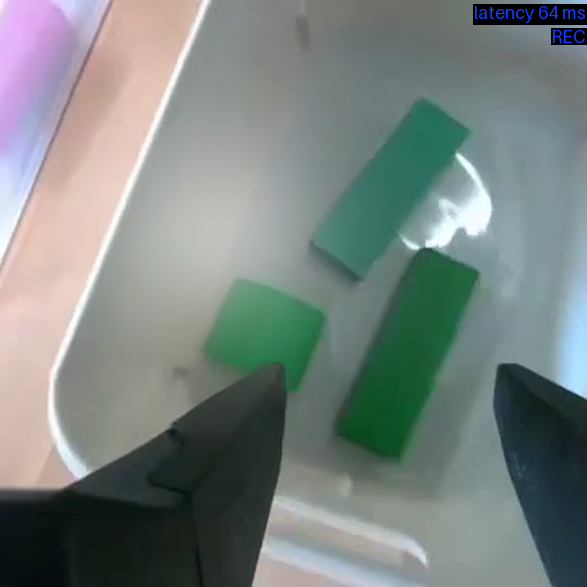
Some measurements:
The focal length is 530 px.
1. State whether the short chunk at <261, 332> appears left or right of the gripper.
left
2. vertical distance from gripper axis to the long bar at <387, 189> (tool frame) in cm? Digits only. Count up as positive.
+2.5
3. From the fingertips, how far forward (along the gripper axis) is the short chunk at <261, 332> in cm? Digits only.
7.4
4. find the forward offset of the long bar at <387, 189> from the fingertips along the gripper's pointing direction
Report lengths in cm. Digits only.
10.6
